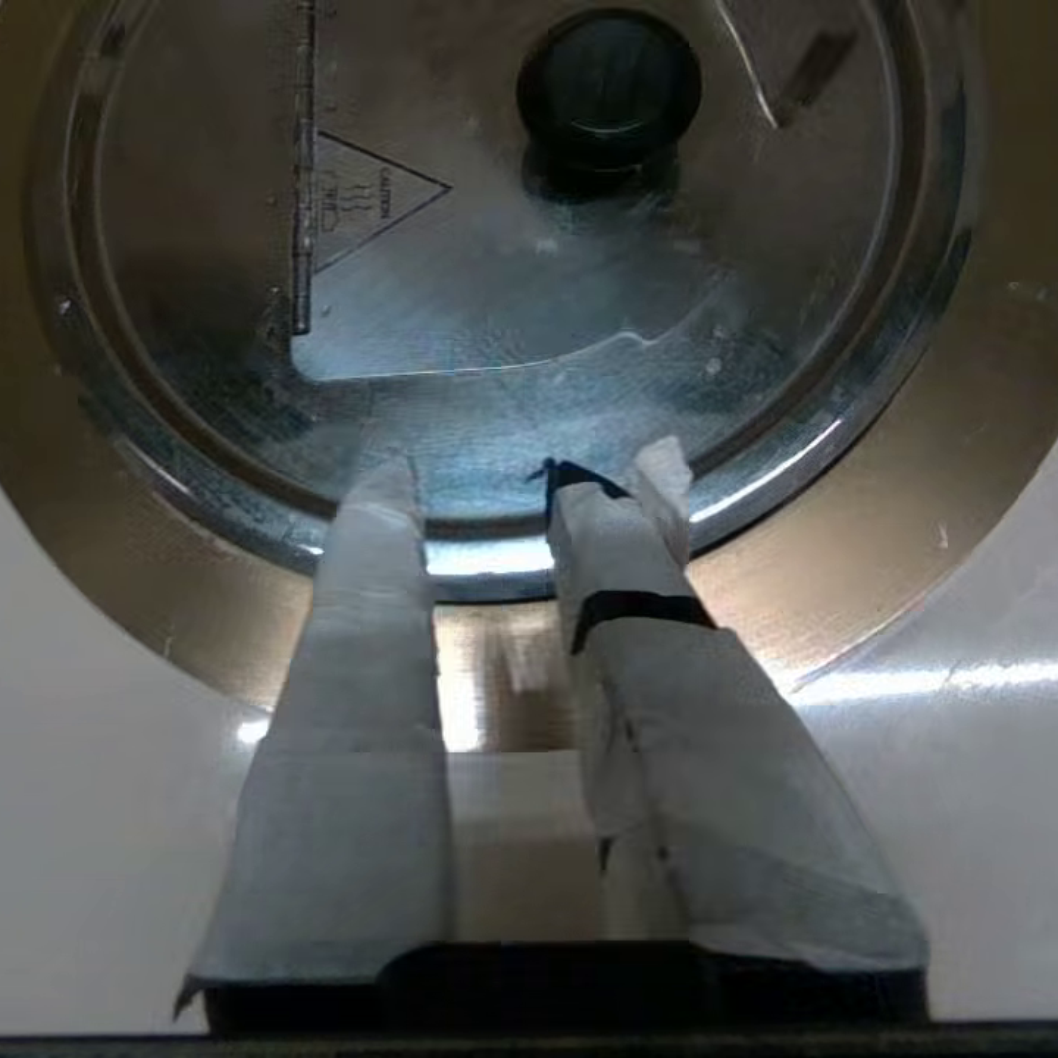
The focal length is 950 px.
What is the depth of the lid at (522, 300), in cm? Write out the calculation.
Actual span ≈ 21.9 cm
Endpoints: (49, 300), (938, 300)
Span in the image = 938 - 49 = 889 px
Distance = focal length · actual span / span in the image = 950 · 21.9 / 889 = 23.4 cm
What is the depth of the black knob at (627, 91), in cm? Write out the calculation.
Actual span ≈ 4.3 cm
Endpoints: (517, 91), (701, 91)
Span in the image = 701 - 517 = 184 px
Distance = focal length · actual span / span in the image = 950 · 4.3 / 184 = 22.2 cm
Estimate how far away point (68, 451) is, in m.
0.243
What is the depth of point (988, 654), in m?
0.198
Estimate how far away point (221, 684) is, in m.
0.222
